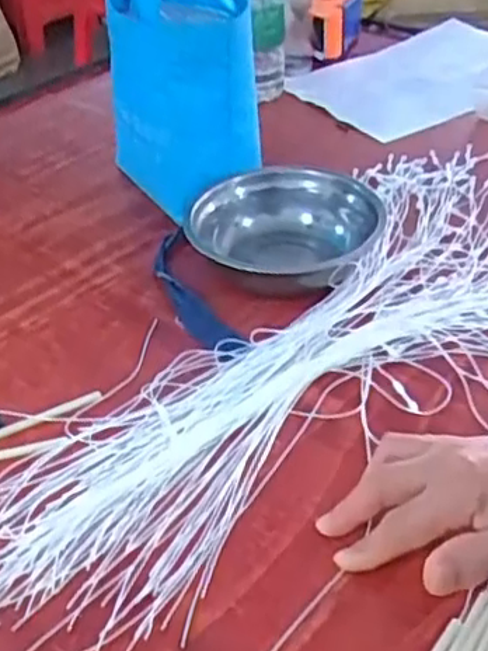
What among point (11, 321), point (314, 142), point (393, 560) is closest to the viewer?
point (393, 560)

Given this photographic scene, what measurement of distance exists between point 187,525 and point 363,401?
15.4 centimetres

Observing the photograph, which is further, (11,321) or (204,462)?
(11,321)

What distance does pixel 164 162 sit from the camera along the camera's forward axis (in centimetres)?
72.0

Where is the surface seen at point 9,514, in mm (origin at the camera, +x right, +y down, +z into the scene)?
(-146, 117, 487)

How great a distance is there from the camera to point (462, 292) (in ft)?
2.093

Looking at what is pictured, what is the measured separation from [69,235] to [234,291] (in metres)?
0.184

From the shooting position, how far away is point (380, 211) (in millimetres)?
671

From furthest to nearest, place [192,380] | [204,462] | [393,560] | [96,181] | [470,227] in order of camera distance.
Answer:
[96,181] → [470,227] → [192,380] → [204,462] → [393,560]

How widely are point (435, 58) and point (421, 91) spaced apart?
78 millimetres

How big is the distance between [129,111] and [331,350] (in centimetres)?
32.3

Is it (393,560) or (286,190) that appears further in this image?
(286,190)

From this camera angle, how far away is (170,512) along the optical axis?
1.595 ft

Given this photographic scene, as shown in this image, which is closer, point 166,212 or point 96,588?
point 96,588

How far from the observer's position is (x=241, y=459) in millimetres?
513

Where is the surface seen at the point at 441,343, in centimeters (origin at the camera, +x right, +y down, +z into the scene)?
(14.4, 1.3, 59.7)

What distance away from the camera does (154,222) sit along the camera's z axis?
758mm

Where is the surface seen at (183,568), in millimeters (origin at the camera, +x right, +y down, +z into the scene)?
(-34, 137, 448)

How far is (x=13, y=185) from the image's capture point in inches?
32.23

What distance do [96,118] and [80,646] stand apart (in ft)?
2.166

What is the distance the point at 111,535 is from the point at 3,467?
9.5 cm

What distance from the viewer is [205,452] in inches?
20.43

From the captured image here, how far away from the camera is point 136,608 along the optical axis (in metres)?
0.432
